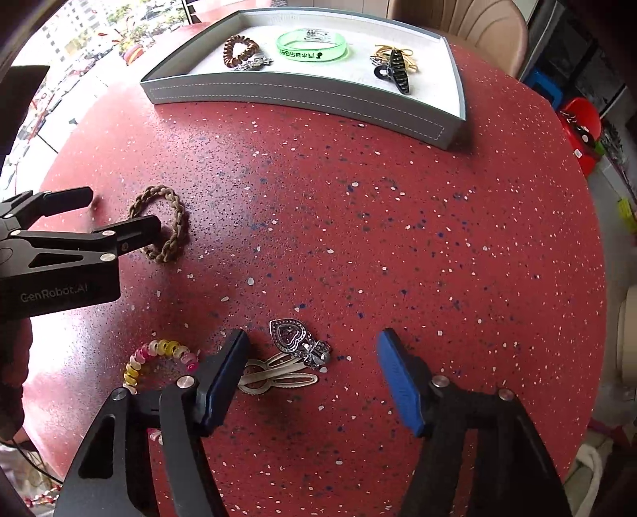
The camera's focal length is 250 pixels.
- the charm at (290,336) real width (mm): 14
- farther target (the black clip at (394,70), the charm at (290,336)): black clip
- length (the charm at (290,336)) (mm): 34
